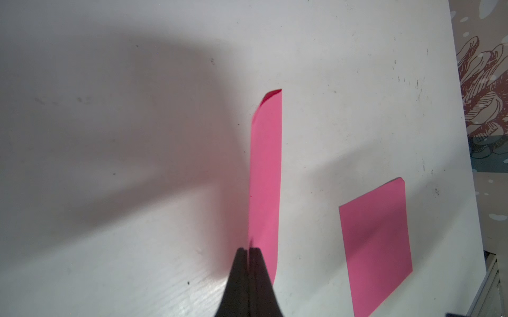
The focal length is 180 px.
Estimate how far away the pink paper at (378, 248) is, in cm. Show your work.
Physical span ≈ 14.4 cm
Edges: (371, 191), (385, 298)
Span in pixels = √((385 − 371)² + (298 − 191)²) = 108 px
Depth = focal length × physical span ÷ span in pixels = 180 × 14.4 ÷ 108 = 24.0 cm
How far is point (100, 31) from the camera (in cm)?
11.5
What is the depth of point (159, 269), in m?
0.13
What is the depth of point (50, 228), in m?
0.10
